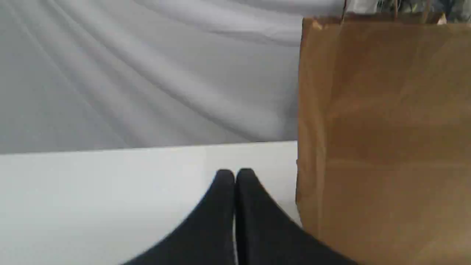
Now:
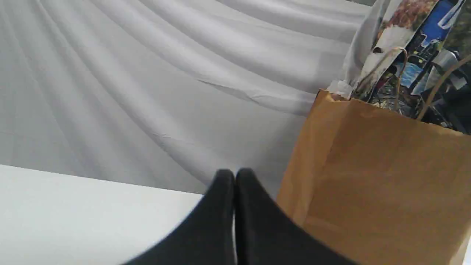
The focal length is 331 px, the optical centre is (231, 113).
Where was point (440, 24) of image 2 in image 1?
out of view
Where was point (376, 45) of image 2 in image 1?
out of view
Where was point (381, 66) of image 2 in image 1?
out of view
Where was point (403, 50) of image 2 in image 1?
out of view
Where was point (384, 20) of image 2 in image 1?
out of view
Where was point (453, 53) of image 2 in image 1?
out of view
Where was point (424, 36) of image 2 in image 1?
out of view
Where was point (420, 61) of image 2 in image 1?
out of view
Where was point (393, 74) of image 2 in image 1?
out of view
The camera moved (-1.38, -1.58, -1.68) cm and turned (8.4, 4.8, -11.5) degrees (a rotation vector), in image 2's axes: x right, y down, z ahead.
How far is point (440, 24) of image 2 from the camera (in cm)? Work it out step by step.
Same point in image 1: out of view, so can't triangulate
Depth ≈ 78.6 cm
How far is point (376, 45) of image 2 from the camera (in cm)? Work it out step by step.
Same point in image 1: out of view, so can't triangulate
Depth ≈ 90.7 cm
